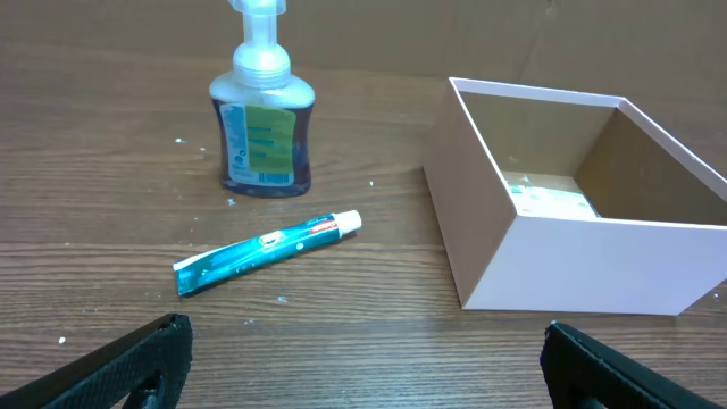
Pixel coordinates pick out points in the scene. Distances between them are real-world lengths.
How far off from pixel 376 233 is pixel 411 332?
0.317 feet

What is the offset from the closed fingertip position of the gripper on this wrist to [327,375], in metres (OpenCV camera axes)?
(-0.022, 0.073, 0.136)

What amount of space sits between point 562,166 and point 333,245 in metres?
0.290

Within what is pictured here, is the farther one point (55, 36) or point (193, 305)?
point (55, 36)

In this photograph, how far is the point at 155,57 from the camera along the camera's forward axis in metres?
0.527

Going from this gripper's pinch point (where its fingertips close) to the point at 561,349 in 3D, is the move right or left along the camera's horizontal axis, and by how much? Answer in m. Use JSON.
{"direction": "right", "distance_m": 0.047}

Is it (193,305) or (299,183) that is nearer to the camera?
(193,305)

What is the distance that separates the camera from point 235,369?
22.6cm

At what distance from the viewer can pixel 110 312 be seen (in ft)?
0.792

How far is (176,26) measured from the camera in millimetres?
522

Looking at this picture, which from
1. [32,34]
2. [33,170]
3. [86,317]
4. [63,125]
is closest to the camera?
[86,317]

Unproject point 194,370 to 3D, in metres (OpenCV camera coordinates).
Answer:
(-0.103, 0.100, 0.222)

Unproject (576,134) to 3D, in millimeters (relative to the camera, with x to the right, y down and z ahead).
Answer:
(227, -76, 393)

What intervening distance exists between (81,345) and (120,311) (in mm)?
27

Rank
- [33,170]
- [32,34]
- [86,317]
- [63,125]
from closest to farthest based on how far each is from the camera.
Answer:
[86,317] < [33,170] < [63,125] < [32,34]

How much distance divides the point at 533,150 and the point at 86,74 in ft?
1.820

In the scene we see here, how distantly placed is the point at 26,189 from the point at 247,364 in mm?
255

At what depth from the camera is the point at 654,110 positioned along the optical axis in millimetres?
628

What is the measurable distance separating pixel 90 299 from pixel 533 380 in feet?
0.997

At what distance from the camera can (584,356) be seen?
7.7cm

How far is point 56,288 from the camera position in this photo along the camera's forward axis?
24.9 cm

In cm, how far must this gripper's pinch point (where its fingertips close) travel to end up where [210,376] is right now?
17.1

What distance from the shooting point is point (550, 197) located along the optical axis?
1.261 feet

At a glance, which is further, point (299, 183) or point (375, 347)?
point (299, 183)

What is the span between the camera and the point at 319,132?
43.8 cm

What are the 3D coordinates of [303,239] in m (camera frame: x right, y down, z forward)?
(-0.047, 0.026, 0.289)

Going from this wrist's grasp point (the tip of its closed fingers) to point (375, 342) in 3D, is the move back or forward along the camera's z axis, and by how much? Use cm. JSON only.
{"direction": "forward", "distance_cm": 15.7}
